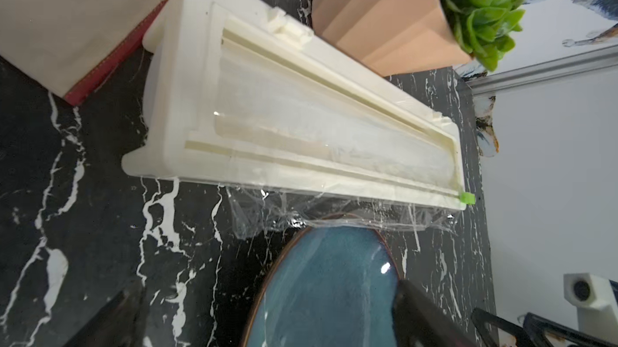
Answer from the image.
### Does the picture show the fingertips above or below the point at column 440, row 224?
In the picture, the fingertips are below the point at column 440, row 224.

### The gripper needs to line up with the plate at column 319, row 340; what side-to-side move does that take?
0.039 meters right.

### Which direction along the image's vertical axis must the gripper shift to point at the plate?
Camera frame says down.

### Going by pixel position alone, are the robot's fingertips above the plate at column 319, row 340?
Yes.

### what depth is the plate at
About 0.237 meters.

